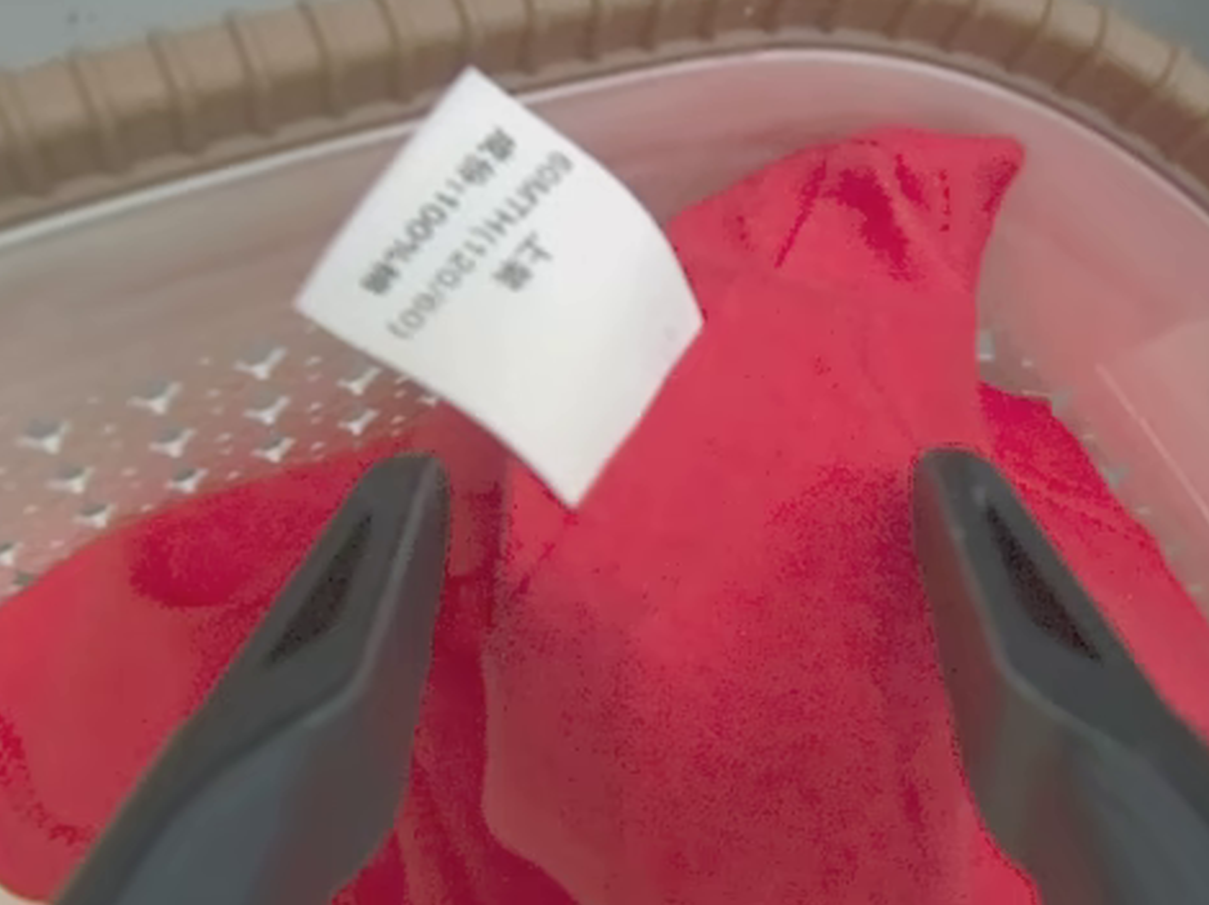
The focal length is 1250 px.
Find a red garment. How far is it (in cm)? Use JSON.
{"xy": [726, 718], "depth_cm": 10.6}
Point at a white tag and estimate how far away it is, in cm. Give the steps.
Location: (505, 268)
Endpoints: (376, 182), (657, 390)
Size in pixels = sqrt((657 - 376)^2 + (390 - 182)^2) = 350 px
True size ≈ 2.9 cm
Distance = focal length * true size / size in pixels = 1250 * 2.9 / 350 = 10.4 cm
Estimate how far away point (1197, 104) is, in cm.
13.3
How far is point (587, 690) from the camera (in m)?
0.105
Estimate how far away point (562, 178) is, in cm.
10.2
